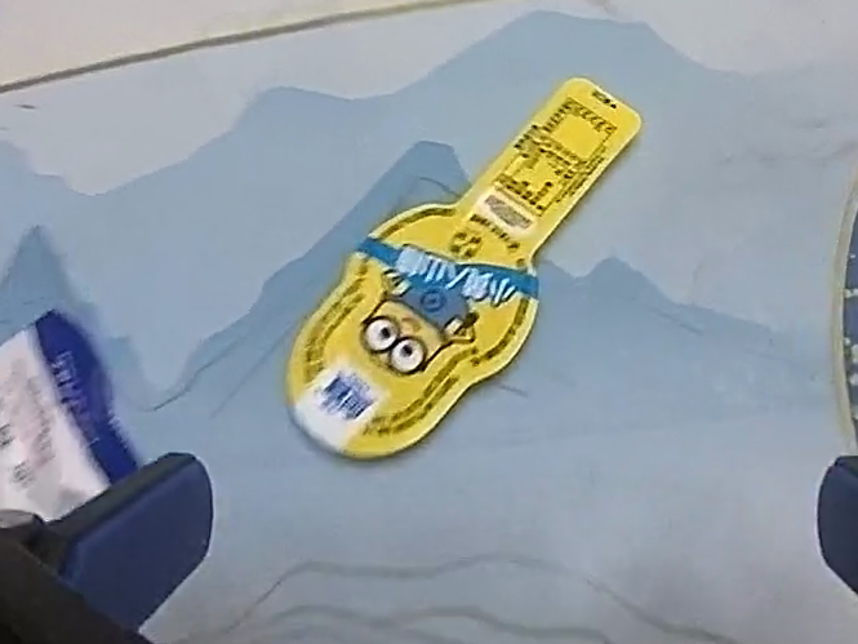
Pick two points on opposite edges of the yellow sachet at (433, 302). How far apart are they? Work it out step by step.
True size ≈ 12.0 cm
Endpoints: (297, 421), (639, 125)
Size in the image = √((639 - 297)² + (421 - 125)²) = 452 px
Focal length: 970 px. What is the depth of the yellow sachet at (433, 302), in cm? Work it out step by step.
Depth = focal length × true size / size in the image = 970 × 12.0 / 452 = 25.8 cm
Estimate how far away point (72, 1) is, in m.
0.34
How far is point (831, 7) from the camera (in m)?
0.28
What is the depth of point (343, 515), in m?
0.24
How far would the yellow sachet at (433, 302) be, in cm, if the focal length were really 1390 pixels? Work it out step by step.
Depth = focal length × true size / size in the image = 1390 × 12.0 / 452 = 36.9 cm
